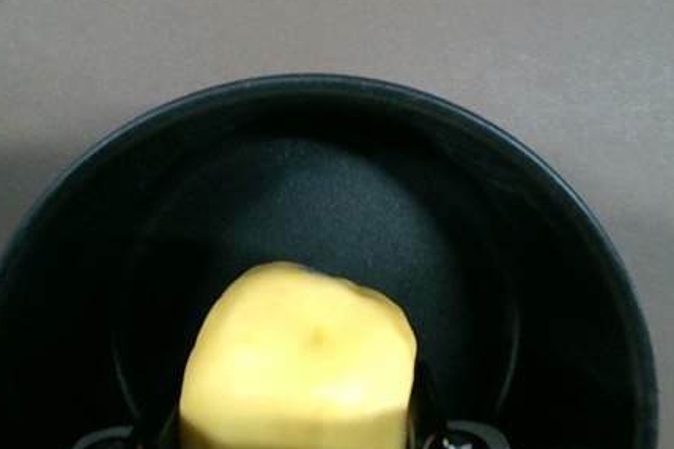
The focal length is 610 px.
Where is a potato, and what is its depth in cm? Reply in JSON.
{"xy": [298, 372], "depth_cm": 12.7}
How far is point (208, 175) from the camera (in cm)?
22.2
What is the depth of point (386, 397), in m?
0.128
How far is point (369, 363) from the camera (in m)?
0.131
